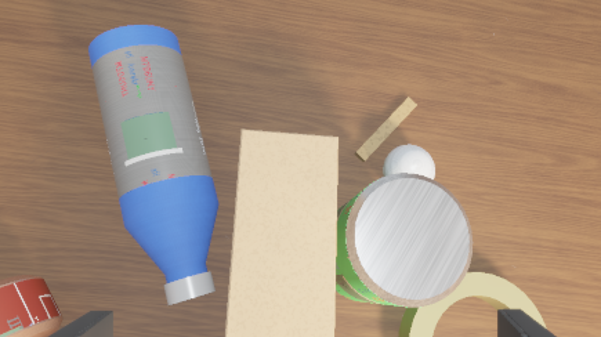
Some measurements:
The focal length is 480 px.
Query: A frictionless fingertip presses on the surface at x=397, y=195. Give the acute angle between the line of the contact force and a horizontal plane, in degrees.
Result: 90
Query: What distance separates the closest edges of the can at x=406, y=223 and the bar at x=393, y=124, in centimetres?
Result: 3.3
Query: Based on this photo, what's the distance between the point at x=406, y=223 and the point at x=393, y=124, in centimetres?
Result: 14.3
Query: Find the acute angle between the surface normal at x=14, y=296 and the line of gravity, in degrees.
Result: 56
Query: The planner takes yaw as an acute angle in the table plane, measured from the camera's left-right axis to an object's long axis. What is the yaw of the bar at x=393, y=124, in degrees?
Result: 47
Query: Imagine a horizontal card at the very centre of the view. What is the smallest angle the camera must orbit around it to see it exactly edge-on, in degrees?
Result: 75
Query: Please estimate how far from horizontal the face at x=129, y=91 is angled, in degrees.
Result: 13
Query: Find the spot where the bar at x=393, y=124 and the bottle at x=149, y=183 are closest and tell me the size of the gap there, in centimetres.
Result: 11.4
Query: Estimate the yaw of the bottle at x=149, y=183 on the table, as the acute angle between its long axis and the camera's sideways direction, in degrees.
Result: 74
